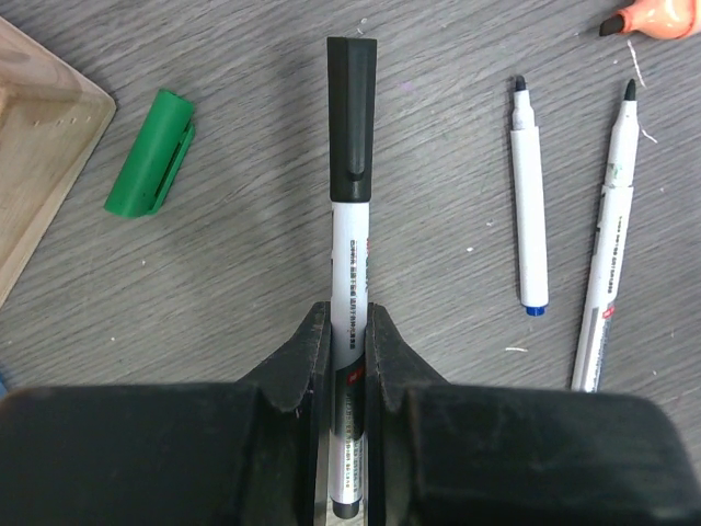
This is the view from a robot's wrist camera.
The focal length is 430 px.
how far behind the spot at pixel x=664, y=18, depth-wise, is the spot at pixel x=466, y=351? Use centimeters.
The distance from the camera to the spot at pixel x=466, y=351 exceeds that to the spot at pixel x=664, y=18 by 4.4 centimetres.
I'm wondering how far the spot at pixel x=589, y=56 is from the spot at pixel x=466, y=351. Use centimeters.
The segment joining the spot at pixel x=466, y=351 and the spot at pixel x=589, y=56 has a length of 11.7 centimetres.
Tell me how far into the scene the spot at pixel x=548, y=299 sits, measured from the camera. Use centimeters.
In camera coordinates, the spot at pixel x=548, y=299 has a depth of 17.4 centimetres.
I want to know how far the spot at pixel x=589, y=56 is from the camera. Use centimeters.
The depth of the spot at pixel x=589, y=56 is 14.5 centimetres.
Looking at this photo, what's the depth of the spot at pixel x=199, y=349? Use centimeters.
The range from the camera to the spot at pixel x=199, y=349 is 16.3 centimetres.
